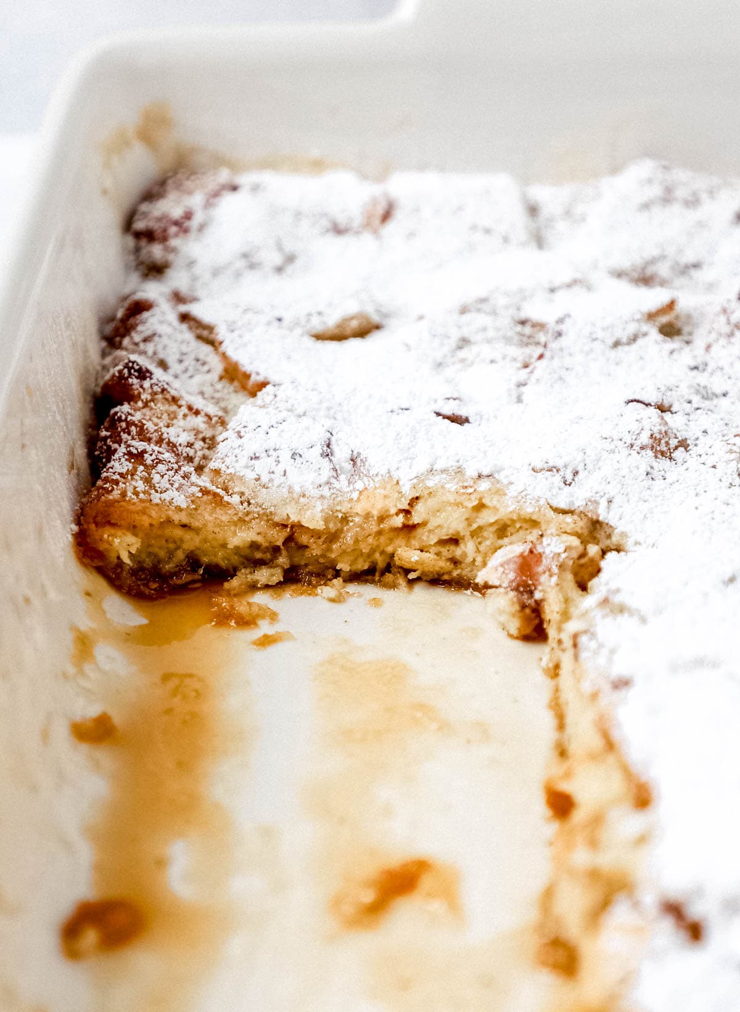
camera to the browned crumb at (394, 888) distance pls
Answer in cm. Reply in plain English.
From the viewpoint of this photo, the browned crumb at (394, 888) is 19.0 cm away.
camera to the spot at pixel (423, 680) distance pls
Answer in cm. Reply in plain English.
From the viewpoint of this photo, the spot at pixel (423, 680) is 21.4 cm away.
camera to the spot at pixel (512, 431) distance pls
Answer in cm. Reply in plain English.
From the viewpoint of this photo, the spot at pixel (512, 431) is 22.2 cm away.
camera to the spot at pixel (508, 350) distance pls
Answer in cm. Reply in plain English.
From the viewpoint of this photo, the spot at pixel (508, 350) is 23.6 cm away.
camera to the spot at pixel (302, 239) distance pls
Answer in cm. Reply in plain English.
From the viewpoint of this photo, the spot at pixel (302, 239) is 26.4 cm away.
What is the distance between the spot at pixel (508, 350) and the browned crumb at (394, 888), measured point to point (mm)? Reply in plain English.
The segment joining the spot at pixel (508, 350) and the browned crumb at (394, 888) has a length of 91 mm.
